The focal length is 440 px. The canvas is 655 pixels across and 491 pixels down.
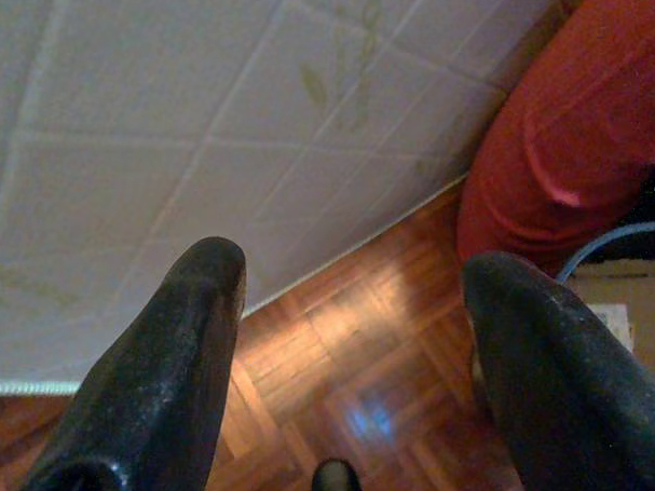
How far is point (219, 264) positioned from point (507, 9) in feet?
1.271

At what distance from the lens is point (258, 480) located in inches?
24.92

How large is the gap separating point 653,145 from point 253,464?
62.4 cm

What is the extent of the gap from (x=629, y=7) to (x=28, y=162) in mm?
385

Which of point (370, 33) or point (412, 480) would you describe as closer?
point (370, 33)

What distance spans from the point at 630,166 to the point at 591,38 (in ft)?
0.436

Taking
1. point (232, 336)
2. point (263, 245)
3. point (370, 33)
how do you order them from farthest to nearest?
point (263, 245) > point (370, 33) > point (232, 336)

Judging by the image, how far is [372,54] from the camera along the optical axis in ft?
0.971

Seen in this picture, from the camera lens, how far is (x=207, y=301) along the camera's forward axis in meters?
0.073

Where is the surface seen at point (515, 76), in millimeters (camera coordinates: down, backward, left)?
(-196, -499, -216)

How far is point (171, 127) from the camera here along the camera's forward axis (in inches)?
9.27

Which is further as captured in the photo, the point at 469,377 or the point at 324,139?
the point at 469,377

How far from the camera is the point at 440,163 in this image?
619mm

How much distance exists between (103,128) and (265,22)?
9.7 cm

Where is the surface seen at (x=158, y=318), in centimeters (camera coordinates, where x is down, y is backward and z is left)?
(1.1, -6.7, 2.6)

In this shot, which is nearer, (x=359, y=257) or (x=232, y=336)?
(x=232, y=336)

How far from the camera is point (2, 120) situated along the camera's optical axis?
6.92 inches

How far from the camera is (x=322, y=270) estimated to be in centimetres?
72.5

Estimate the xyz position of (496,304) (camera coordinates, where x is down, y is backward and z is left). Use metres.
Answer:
(0.012, -0.086, -0.033)

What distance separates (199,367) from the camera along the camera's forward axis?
0.064 metres

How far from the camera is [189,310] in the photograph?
69 millimetres

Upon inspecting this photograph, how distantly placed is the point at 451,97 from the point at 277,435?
0.524m

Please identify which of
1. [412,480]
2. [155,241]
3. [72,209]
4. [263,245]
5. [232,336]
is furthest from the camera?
[412,480]
